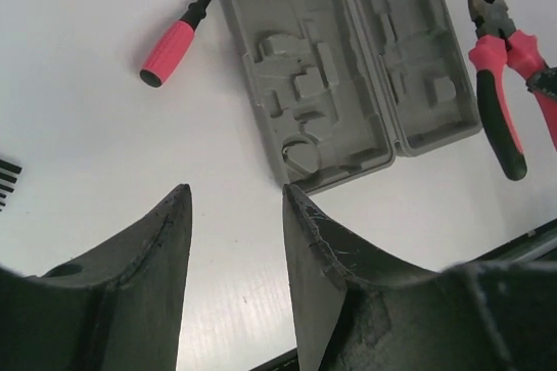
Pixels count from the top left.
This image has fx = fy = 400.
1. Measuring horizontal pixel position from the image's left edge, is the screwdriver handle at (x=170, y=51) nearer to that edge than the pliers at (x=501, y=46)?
yes
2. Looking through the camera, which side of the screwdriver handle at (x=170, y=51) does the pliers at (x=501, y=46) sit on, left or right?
right
